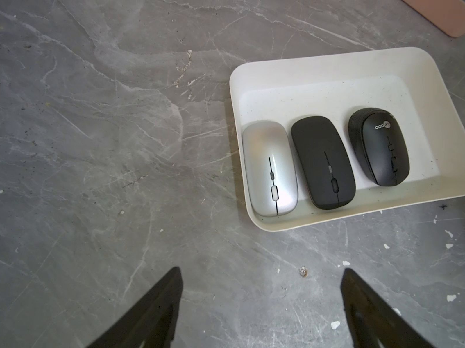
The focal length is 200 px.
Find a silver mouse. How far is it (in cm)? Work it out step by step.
Location: (267, 152)
Edges: (263, 121), (276, 215)
Span in pixels = sqrt((276 - 263)**2 + (215 - 121)**2) = 95 px
Actual span ~ 10.8 cm
Distance from the camera = focal length * actual span / span in pixels = 200 * 10.8 / 95 = 22.7 cm
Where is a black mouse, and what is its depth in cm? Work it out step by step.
Location: (318, 143)
Edges: (310, 116), (338, 207)
Span in pixels = sqrt((338 - 310)**2 + (207 - 116)**2) = 95 px
Actual span ~ 10.9 cm
Distance from the camera = focal length * actual span / span in pixels = 200 * 10.9 / 95 = 22.9 cm
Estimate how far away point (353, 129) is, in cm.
25.1
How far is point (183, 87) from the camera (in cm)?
26.8
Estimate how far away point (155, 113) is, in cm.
25.6
